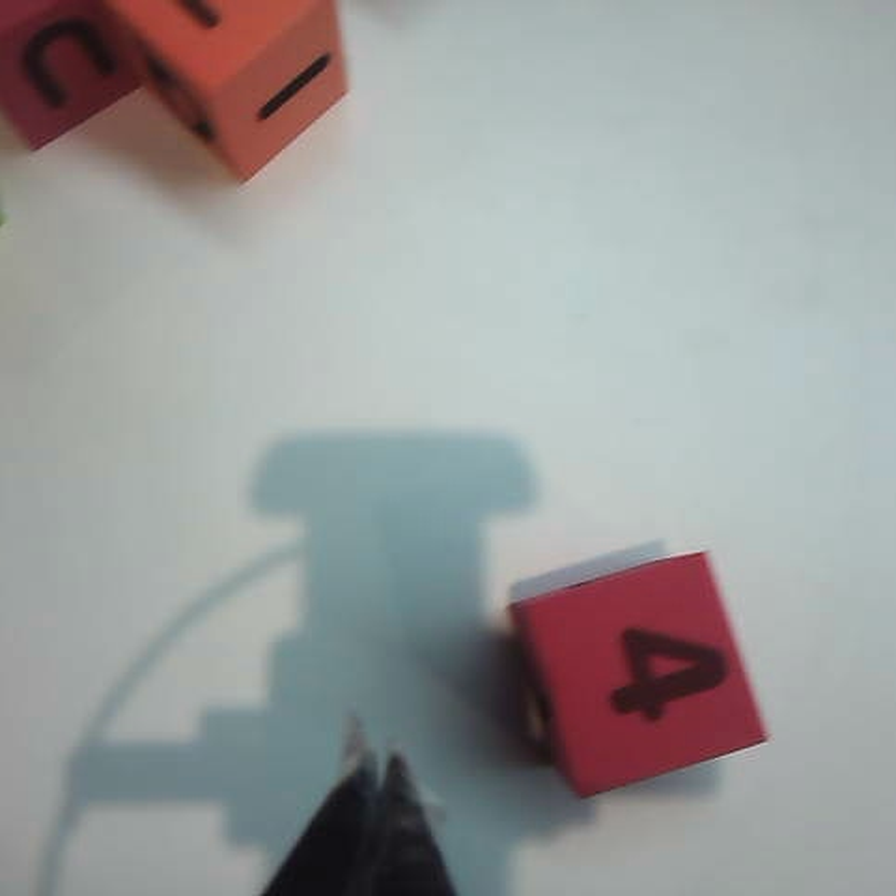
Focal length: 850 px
**Question:** If the items were listed from top to bottom as they appear in the image, would the orange block seen at (249, 70) come after the red cube seen at (635, 661)?
**Answer:** no

**Question:** Pushing the orange block seen at (249, 70) over toward the red cube seen at (635, 661): left or right, camera view?
**Answer:** right

**Question:** If the gripper was sweeping leftward in the camera view to line up with the red cube seen at (635, 661) and stopped now, which describes its error, overshot or stopped short?
**Answer:** overshot

